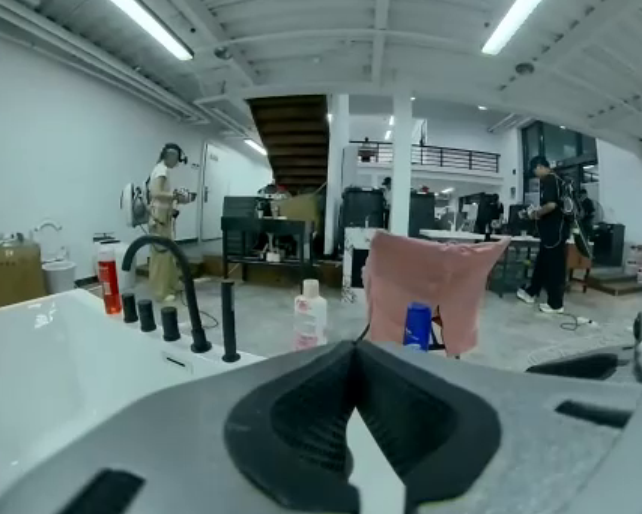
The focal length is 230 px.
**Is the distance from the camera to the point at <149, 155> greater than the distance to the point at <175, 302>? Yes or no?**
yes

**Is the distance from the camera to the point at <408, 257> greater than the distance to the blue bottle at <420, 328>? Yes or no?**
yes

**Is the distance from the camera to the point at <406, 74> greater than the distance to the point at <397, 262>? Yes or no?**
yes

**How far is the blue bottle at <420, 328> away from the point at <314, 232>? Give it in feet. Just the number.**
8.8

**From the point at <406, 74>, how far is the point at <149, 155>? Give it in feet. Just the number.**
13.1

